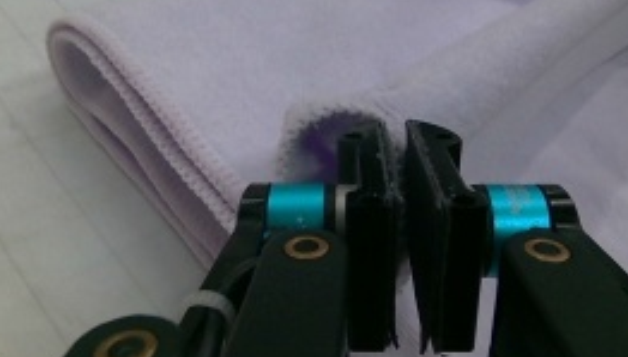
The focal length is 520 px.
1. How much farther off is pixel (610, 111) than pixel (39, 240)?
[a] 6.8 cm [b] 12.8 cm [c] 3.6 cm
b
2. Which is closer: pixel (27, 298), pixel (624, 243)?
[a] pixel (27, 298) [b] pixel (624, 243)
a
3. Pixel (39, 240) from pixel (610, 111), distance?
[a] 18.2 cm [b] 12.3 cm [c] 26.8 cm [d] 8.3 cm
c
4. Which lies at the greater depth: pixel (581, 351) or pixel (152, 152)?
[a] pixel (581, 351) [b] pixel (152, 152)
b
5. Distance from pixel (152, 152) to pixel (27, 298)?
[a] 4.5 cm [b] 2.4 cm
a
